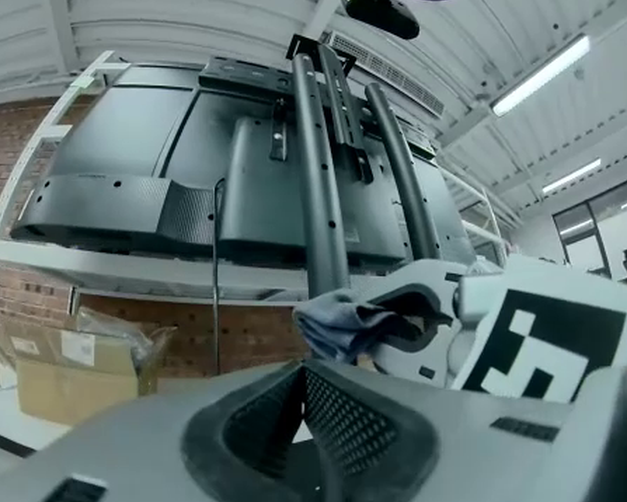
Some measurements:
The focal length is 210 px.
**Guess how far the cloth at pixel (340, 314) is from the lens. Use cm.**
14.7cm or so.

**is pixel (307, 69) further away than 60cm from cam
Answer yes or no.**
No

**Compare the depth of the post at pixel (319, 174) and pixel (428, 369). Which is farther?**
The farther one is the post at pixel (319, 174).

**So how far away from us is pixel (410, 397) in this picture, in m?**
Estimated at 0.064m.

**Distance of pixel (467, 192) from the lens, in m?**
It's 1.639m away.

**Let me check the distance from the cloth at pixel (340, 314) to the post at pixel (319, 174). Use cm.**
Around 18.6cm.

